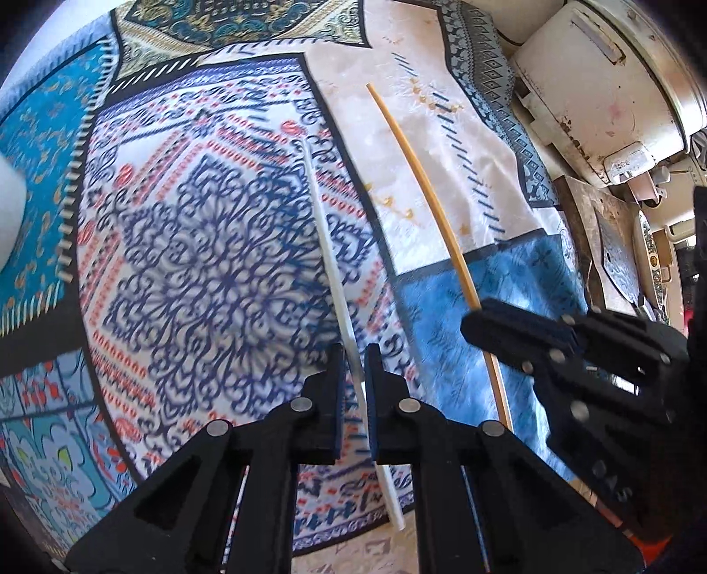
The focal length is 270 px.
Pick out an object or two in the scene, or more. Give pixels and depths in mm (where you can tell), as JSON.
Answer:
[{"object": "yellow chopstick", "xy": [424, 177]}, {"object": "patterned tablecloth", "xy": [199, 247], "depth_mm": 116}, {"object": "worn white appliance", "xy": [597, 88]}, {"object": "white chopstick", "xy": [325, 247], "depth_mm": 130}]

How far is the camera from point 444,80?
20.8 centimetres

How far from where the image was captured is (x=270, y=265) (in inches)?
4.89

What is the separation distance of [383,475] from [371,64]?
0.30 metres

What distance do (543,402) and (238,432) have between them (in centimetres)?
10.1

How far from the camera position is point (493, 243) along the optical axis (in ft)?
0.56

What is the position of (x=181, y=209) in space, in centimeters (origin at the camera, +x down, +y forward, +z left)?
(-3.9, 11.6, 8.9)

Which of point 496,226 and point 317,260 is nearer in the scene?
point 317,260

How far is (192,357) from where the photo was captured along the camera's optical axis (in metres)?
0.11

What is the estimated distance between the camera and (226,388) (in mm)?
109

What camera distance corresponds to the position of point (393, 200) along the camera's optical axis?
0.15 m

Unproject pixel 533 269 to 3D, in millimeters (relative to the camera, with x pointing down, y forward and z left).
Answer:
(-12, 179, -140)

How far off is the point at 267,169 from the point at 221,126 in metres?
0.05

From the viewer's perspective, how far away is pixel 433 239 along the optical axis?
0.15 meters

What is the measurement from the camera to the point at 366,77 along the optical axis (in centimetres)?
17.1

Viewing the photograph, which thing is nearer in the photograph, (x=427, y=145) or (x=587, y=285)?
(x=427, y=145)

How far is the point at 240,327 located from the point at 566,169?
40.0 centimetres

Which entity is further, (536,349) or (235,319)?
(235,319)
